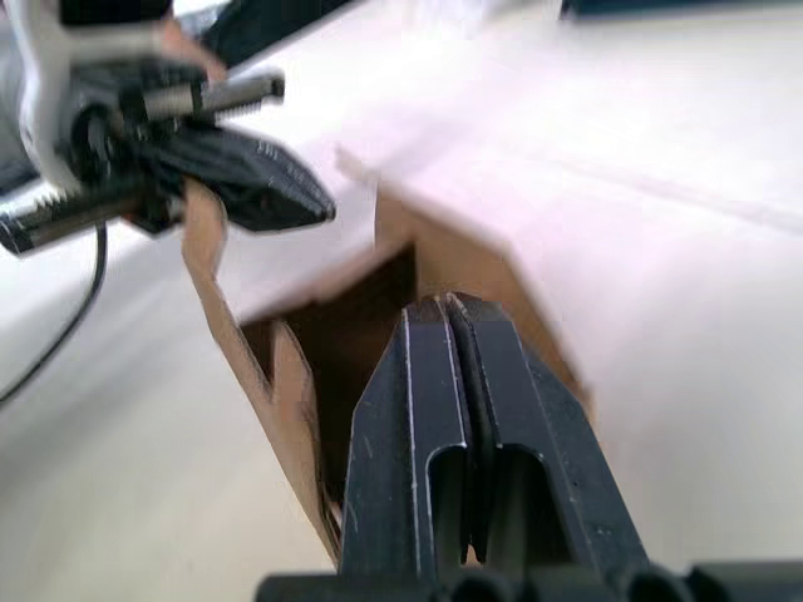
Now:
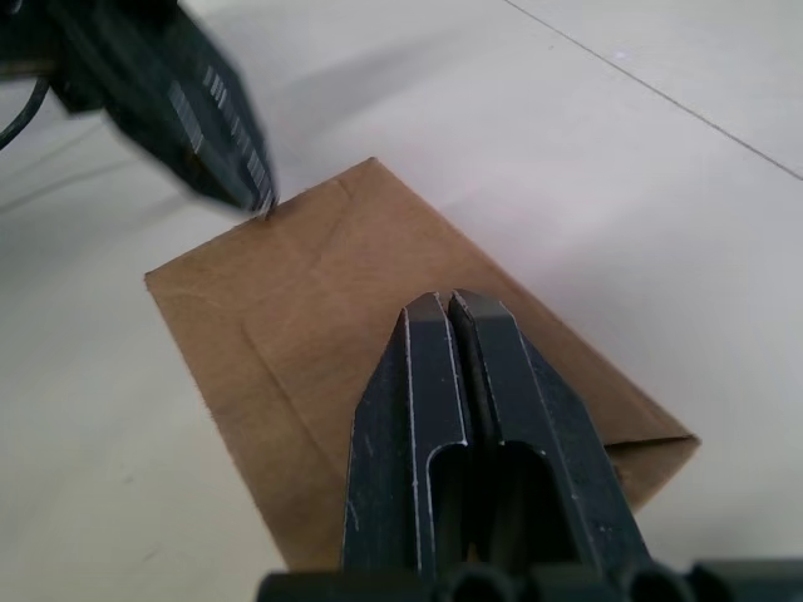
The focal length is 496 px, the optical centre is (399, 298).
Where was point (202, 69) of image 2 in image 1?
moved
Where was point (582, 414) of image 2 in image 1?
on the gripper
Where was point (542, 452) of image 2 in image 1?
on the gripper
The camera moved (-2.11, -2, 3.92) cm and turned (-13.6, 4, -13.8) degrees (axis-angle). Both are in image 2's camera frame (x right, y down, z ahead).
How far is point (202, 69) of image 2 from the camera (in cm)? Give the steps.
Same point in image 1: it moved, so can't triangulate
Estimated depth ≈ 12.2 cm
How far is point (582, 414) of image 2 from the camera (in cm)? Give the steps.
Same point in image 1: it moves with the camera, so can't triangulate
Estimated depth ≈ 6.6 cm
